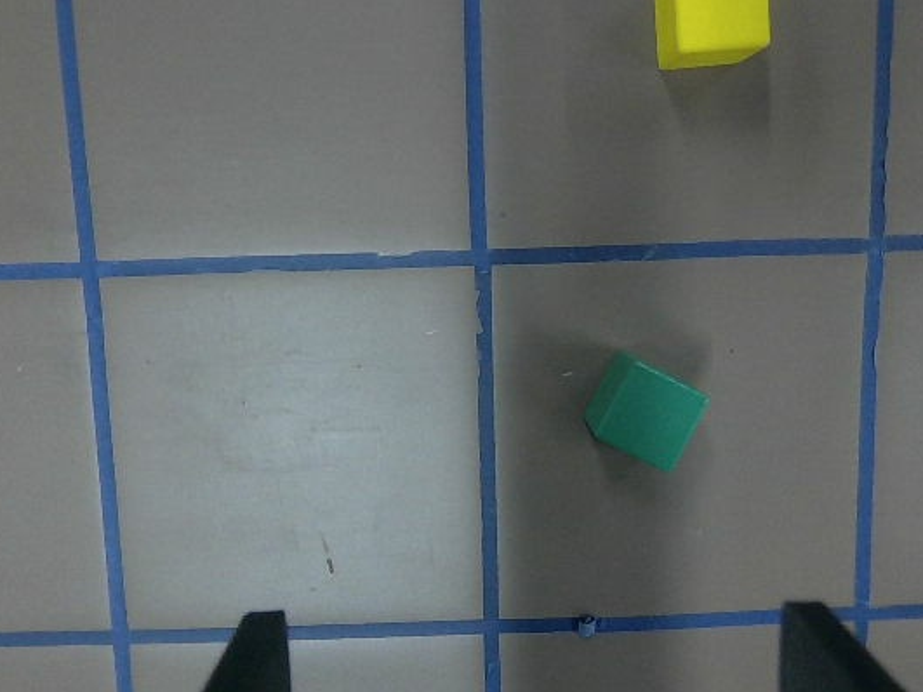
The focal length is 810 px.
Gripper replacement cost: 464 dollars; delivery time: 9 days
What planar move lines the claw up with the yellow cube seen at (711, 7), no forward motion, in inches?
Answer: 4.6 inches right and 7.8 inches up to line up with the yellow cube seen at (711, 7).
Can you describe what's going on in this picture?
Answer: The camera looks down on a gray surface divided into squares by blue lines. A green cube sits inside one square, and a yellow cube is partly cut off at the top edge. Two dark, blurry gripper fingers show at the bottom.
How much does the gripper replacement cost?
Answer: The gripper replacement costs 464 dollars.
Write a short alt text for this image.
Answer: A green cube and a yellow cube on a gray surface marked with a blue grid, seen from above.
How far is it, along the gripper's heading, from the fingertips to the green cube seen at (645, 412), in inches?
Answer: Roughly 11.5 inches.
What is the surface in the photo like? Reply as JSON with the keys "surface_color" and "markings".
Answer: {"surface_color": "gray", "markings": "grid of blue lines"}
